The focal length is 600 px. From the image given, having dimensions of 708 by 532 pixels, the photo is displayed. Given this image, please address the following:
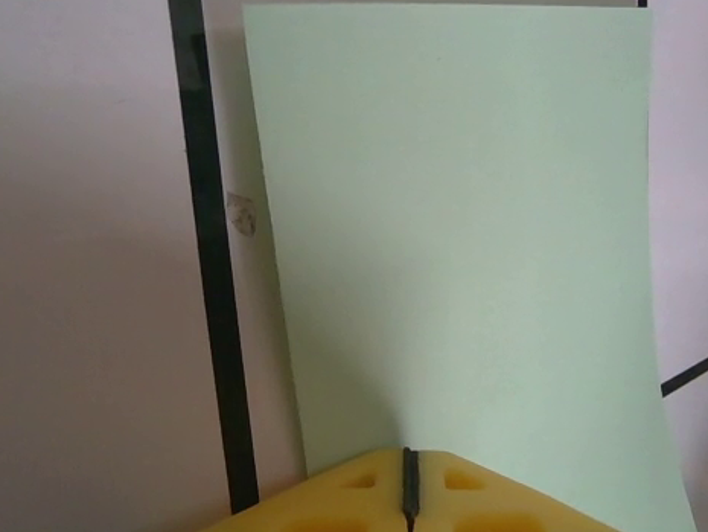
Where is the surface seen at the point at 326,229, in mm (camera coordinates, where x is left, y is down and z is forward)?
(4, -5, 84)

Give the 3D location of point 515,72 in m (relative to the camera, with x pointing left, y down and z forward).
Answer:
(-0.028, -0.034, 0.103)

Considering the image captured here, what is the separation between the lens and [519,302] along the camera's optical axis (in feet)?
0.358

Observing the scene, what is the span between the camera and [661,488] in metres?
0.148

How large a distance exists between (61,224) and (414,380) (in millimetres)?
56

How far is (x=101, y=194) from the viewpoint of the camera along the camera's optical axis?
6.7 cm

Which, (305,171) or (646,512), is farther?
(646,512)

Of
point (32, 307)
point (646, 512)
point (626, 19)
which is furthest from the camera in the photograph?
point (646, 512)

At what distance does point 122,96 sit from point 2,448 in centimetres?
3.9

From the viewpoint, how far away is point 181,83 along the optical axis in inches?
2.79

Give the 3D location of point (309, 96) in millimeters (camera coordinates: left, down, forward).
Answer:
(6, -22, 80)

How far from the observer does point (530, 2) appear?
0.339ft

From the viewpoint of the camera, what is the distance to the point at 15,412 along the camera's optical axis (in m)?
0.065

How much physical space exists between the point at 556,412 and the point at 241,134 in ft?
0.274

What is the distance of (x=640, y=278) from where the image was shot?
13.3 centimetres

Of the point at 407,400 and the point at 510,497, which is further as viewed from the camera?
the point at 407,400

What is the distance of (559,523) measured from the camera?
67mm

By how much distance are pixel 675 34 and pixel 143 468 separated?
13.8cm

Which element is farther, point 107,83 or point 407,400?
point 407,400

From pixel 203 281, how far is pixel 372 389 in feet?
0.104

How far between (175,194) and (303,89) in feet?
0.072

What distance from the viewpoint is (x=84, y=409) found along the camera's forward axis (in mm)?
69

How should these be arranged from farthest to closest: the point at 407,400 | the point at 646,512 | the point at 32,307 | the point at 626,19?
the point at 646,512 > the point at 626,19 > the point at 407,400 > the point at 32,307
